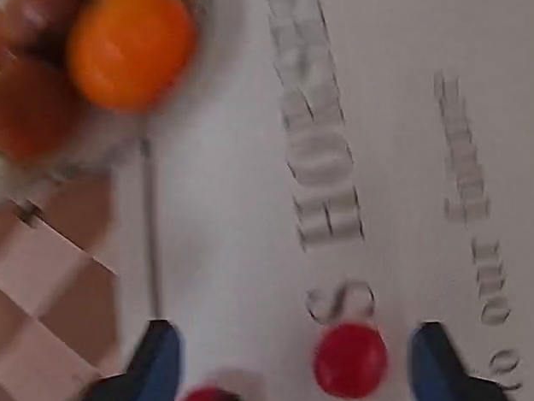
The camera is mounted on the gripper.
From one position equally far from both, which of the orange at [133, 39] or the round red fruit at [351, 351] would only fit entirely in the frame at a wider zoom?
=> the orange
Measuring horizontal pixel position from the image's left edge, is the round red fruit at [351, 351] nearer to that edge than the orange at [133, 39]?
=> no
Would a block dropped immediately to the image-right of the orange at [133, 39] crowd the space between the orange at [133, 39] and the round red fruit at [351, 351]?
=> yes
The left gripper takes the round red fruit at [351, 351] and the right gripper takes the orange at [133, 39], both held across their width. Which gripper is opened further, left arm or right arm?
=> right arm
